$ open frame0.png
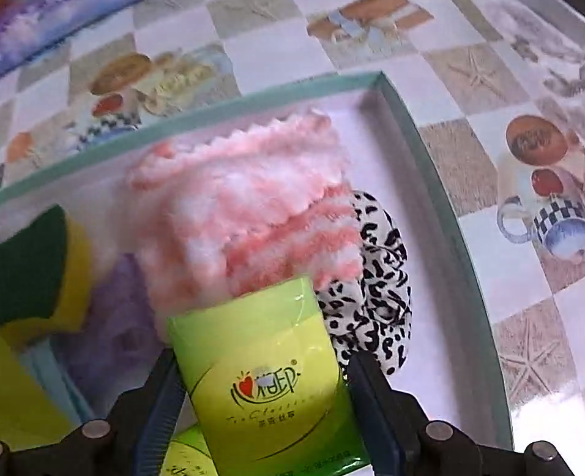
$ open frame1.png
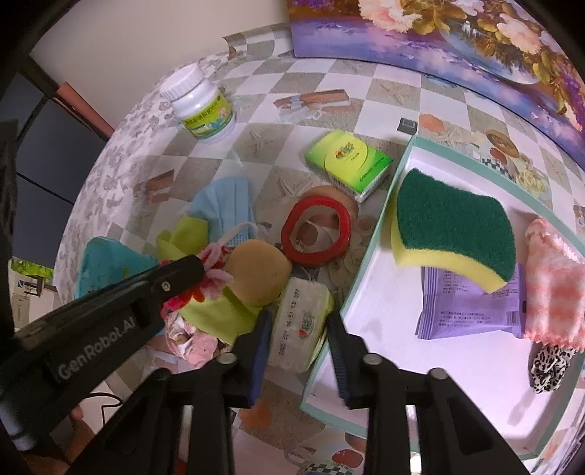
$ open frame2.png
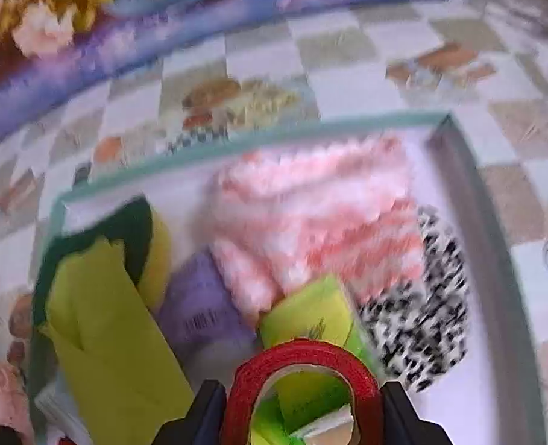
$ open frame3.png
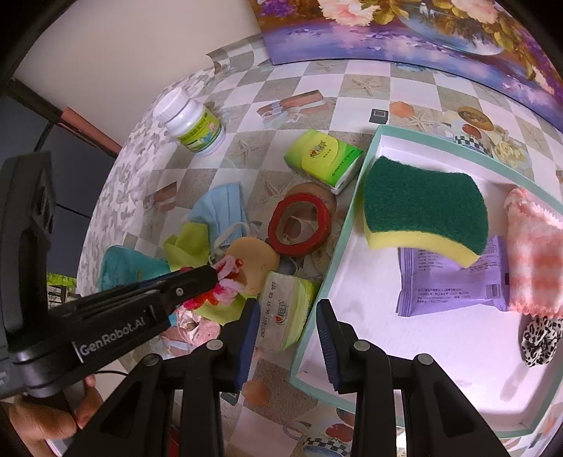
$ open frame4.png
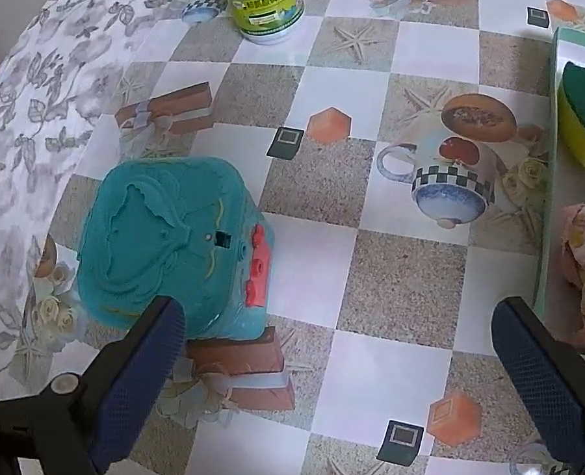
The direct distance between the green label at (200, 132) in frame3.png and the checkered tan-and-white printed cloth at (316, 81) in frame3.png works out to 182mm.
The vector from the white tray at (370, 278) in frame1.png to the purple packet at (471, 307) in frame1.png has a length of 84mm.
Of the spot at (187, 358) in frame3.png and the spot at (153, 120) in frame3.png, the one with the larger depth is the spot at (153, 120) in frame3.png.
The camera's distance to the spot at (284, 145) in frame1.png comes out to 218mm.
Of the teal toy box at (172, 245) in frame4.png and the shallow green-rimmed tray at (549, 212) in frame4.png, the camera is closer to the teal toy box.
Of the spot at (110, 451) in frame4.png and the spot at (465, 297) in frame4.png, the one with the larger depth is the spot at (465, 297) in frame4.png.
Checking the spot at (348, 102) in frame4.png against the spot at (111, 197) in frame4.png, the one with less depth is the spot at (111, 197) in frame4.png.
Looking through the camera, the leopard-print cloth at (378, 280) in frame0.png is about 158mm away.
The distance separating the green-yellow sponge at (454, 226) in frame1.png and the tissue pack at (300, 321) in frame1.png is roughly 114mm.
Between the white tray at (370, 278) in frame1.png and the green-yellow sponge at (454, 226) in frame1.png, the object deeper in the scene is the white tray.
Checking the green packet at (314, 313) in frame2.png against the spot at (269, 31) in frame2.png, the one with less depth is the green packet at (314, 313) in frame2.png.
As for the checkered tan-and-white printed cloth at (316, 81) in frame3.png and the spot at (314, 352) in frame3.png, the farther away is the checkered tan-and-white printed cloth at (316, 81) in frame3.png.
